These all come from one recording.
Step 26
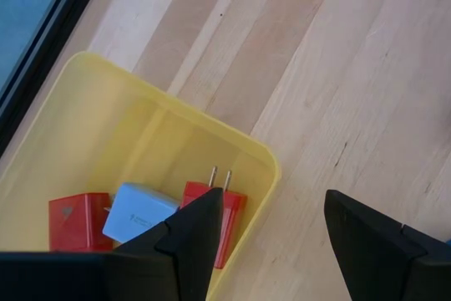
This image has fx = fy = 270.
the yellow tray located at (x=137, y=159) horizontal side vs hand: left
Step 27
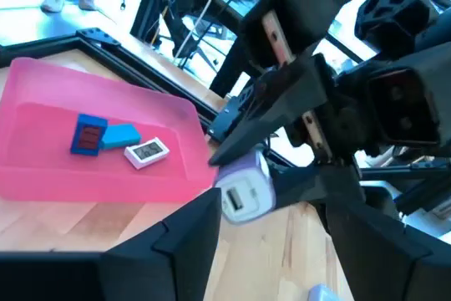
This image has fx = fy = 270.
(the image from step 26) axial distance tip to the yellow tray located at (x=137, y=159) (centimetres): 14.0
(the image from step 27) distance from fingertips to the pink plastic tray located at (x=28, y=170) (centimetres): 26.9
